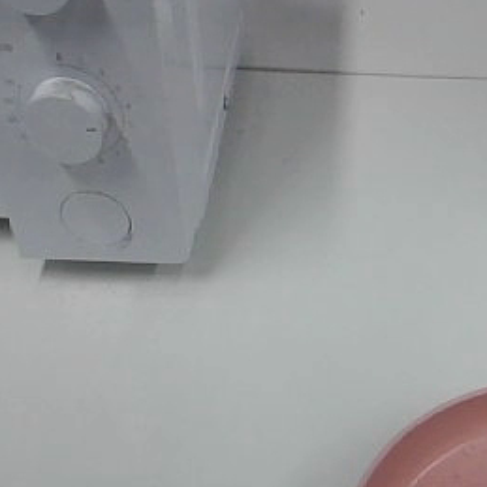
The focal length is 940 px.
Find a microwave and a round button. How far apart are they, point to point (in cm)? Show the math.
Microwave: pixel (47, 94), depth ≈ 41.7 cm
Round button: pixel (94, 217), depth ≈ 47.5 cm
Offset in the image plane ≈ 4.4 cm
Depth offset = 47.5 − 41.7 = 5.8 cm
Straight-line distance = √(offset in the image plane² + depth offset²) = √(4.4² + 5.8²) = 7.3 cm
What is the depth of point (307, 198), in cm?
55.9
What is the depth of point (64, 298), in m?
0.496
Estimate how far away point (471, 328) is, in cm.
48.7
